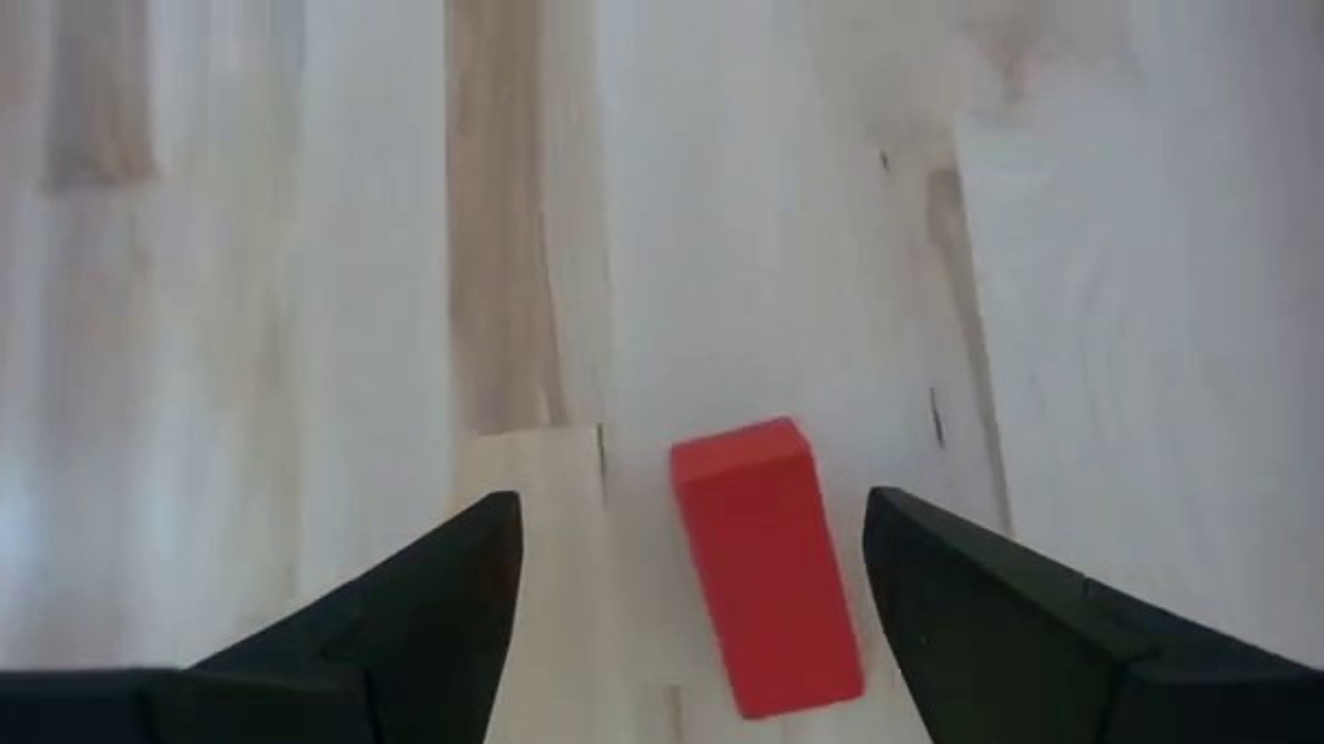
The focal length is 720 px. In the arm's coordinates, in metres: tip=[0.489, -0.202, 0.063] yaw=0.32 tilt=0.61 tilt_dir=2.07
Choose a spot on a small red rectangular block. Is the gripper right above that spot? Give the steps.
Small red rectangular block: pixel (767, 566)
Spot straight below the gripper: (702, 535)
Error right in the image ≈ 0.013 m
Error up in the image ≈ -0.005 m
Image right, in the arm's axes = (cos(yaw), sin(yaw)) = (cos(0.32), sin(0.32)) = (0.949, 0.315)
Image up, in the arm's axes = (-sin(yaw), cos(yaw)) = (-0.315, 0.949)
Move = error right × image right + error up × image up = 0.013 × (0.949, 0.315) + (-0.005) × (-0.315, 0.949) = (0.014, -0.001) m
Target = tip + move = (0.489, -0.202) + (0.014, -0.001) = (0.503, -0.203) m
Length of the move = √(0.014² + (-0.001)²) = 0.014 m
Lined up (within 0.02 m)? 0.014 < 0.02, so yes
